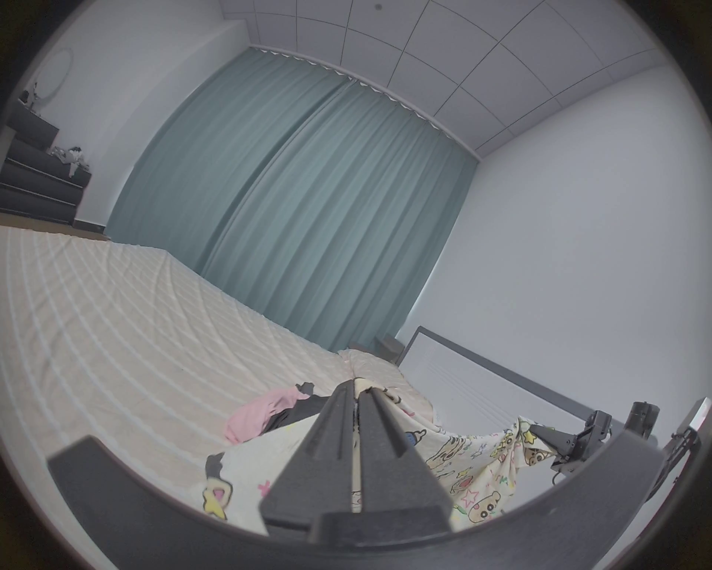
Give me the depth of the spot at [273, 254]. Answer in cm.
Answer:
around 145.2 centimetres
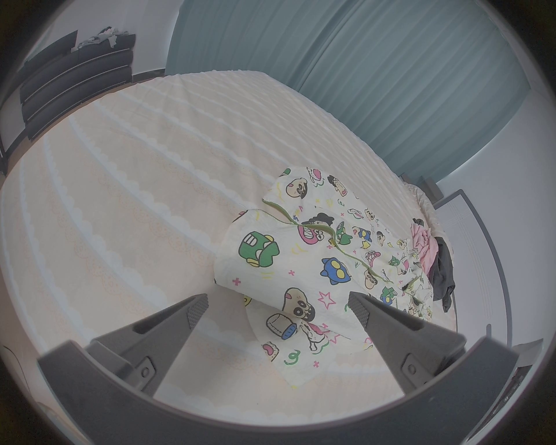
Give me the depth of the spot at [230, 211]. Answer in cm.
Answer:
around 19.2 centimetres
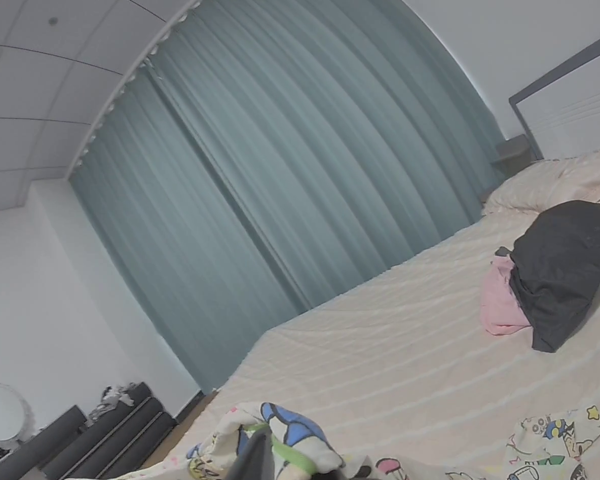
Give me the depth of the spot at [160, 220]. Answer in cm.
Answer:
around 208.2 centimetres
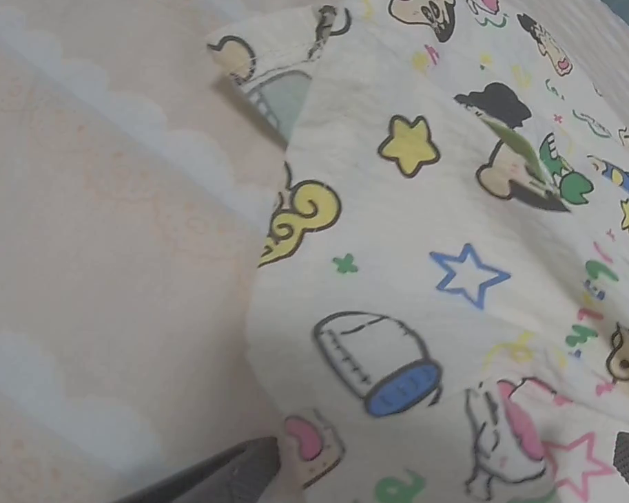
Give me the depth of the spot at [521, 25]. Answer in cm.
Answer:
around 20.5 centimetres
